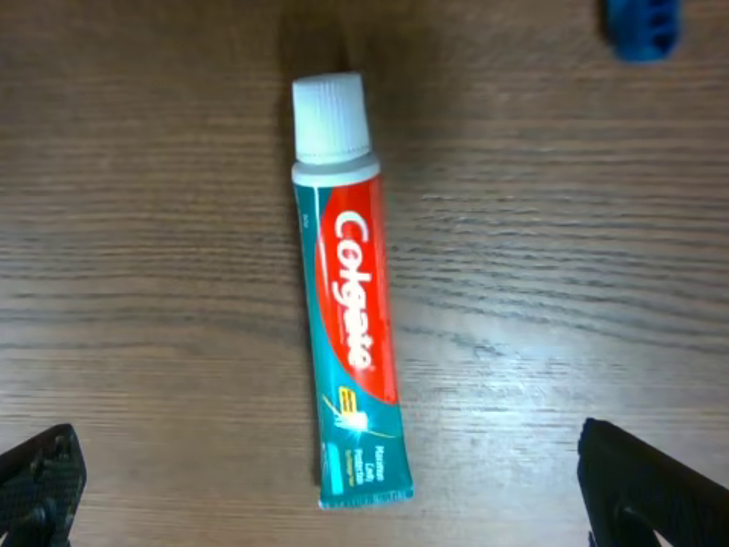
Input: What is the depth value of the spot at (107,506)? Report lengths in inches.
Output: 7.3
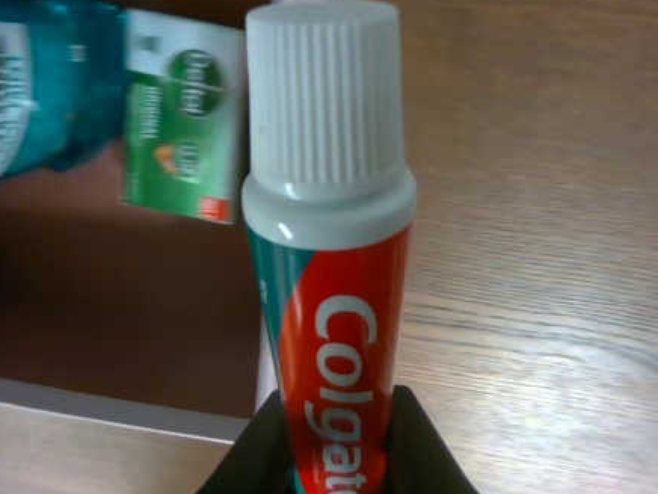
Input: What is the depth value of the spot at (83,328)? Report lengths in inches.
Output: 10.3
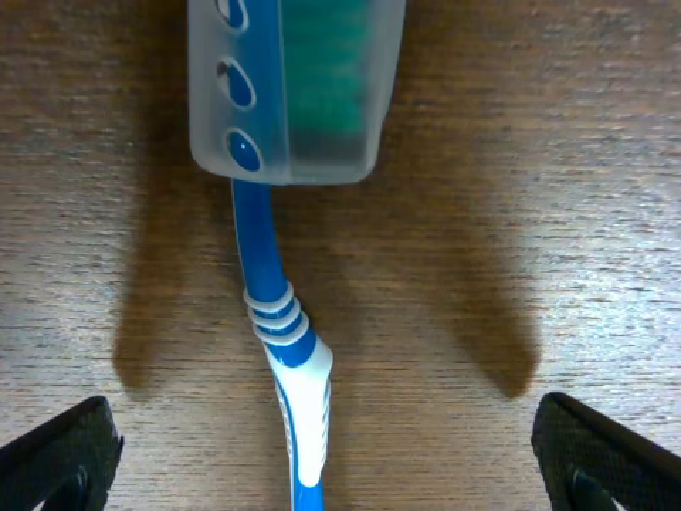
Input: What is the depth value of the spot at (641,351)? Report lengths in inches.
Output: 3.8
